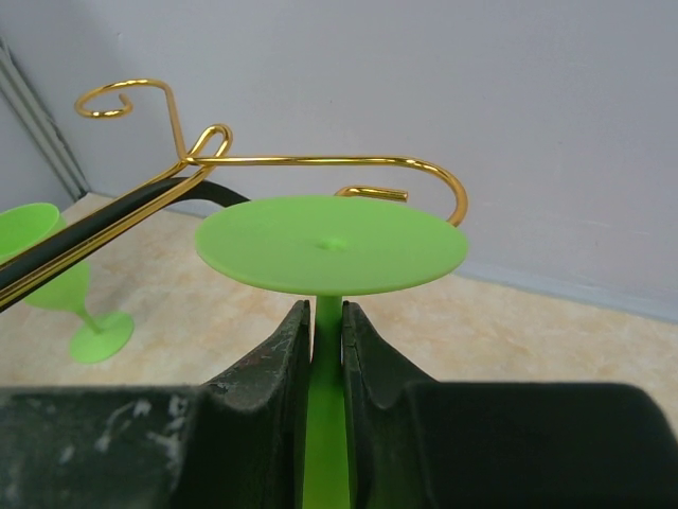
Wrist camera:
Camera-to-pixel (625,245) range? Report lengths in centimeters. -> roughly 41.7 cm
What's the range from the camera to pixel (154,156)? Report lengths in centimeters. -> roughly 66.0 cm
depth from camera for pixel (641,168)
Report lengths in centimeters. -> roughly 36.4 cm
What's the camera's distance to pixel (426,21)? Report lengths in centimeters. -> roughly 36.4 cm
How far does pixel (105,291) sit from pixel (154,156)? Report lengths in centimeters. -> roughly 23.3 cm
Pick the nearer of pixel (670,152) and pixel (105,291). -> pixel (670,152)
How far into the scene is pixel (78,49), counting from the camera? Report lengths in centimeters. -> roughly 57.1 cm
